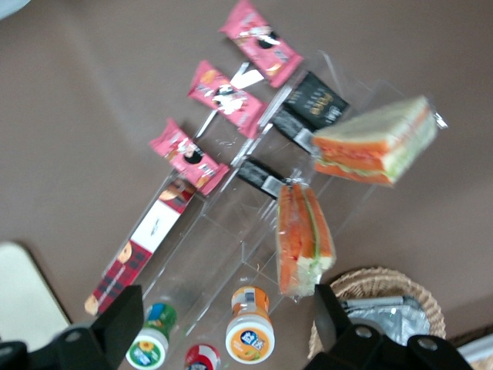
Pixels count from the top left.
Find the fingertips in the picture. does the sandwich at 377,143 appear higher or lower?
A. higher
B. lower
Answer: A. higher
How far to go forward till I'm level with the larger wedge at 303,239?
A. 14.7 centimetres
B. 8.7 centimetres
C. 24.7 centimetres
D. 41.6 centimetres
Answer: A. 14.7 centimetres
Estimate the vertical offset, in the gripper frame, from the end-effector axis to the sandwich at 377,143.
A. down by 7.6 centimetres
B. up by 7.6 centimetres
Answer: B. up by 7.6 centimetres
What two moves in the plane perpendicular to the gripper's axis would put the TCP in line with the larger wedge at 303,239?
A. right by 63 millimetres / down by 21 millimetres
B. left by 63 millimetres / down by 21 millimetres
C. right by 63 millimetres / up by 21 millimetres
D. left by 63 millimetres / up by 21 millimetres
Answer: A. right by 63 millimetres / down by 21 millimetres
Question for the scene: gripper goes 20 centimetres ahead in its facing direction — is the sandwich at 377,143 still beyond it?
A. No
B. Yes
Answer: A. No
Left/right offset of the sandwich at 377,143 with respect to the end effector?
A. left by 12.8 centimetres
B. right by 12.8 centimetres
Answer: B. right by 12.8 centimetres
